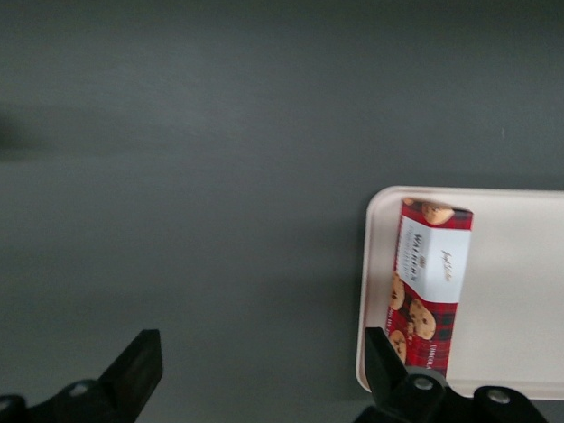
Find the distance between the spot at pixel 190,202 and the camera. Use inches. Depth: 15.7 in.
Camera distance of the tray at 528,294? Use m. It's 0.402 m away.
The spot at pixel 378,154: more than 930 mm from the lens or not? No.
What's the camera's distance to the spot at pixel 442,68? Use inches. About 14.5 in.
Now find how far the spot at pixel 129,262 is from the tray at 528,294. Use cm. 46.8 cm
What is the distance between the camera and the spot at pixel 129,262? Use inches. Its depth is about 16.1 in.
